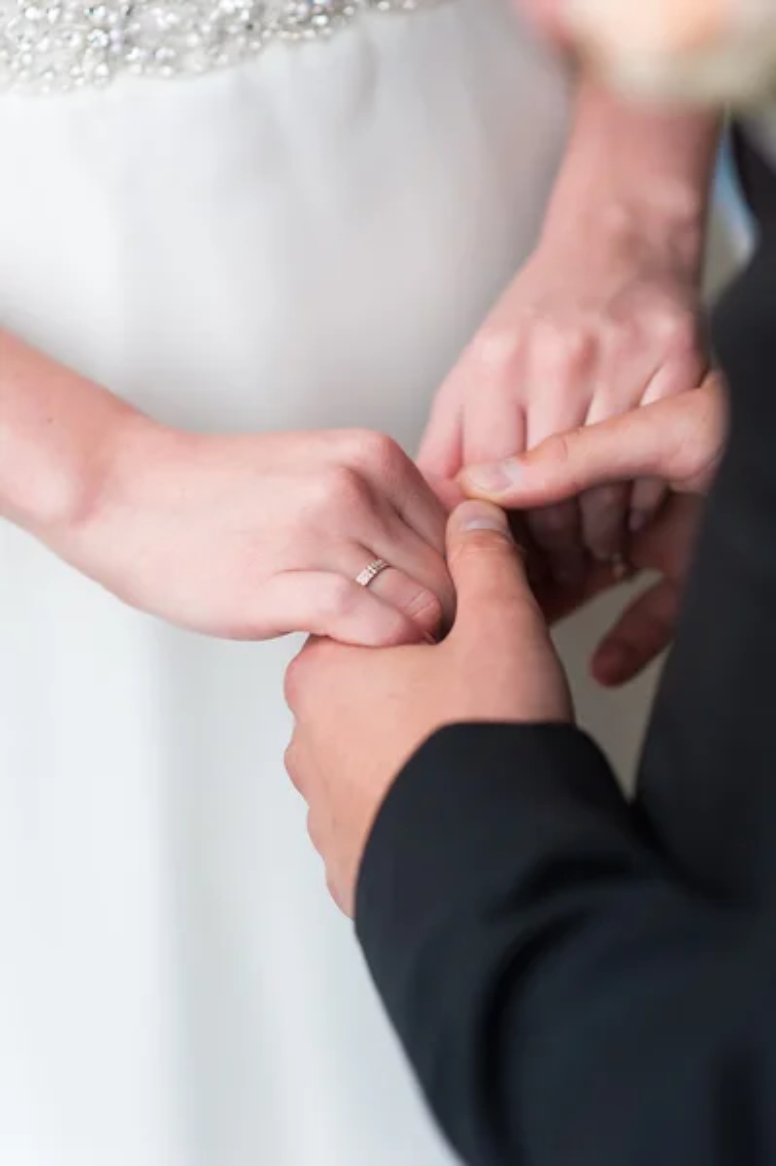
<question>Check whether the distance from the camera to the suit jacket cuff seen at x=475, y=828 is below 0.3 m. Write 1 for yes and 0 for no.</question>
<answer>0</answer>
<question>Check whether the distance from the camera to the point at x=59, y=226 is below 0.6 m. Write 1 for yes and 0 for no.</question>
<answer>0</answer>
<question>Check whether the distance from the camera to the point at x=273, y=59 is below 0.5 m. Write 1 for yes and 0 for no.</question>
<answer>0</answer>
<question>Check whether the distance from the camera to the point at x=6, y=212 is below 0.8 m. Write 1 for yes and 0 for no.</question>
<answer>0</answer>
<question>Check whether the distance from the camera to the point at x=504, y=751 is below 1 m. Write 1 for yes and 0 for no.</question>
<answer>1</answer>
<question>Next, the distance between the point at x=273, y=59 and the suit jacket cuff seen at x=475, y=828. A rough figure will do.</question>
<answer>Just about 19 in.</answer>
